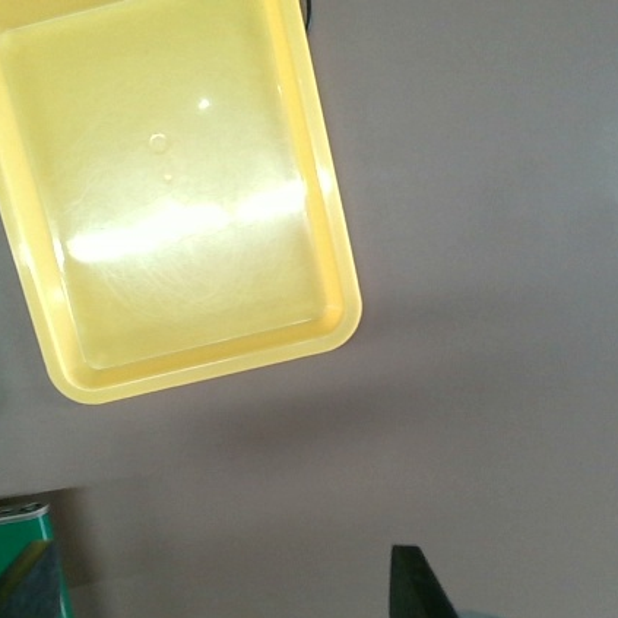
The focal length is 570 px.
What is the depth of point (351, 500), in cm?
52.0
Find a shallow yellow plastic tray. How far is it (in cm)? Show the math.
Pixel: (152, 130)
Endpoints: (0, 207), (326, 138)
Size in the image = √((326 − 0)² + (207 − 138)²) = 333 px
Actual size ≈ 26.3 cm
Distance from the camera = focal length × actual size / size in the image = 570 × 26.3 / 333 = 45.0 cm
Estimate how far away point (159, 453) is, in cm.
50.8
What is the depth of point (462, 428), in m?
0.512
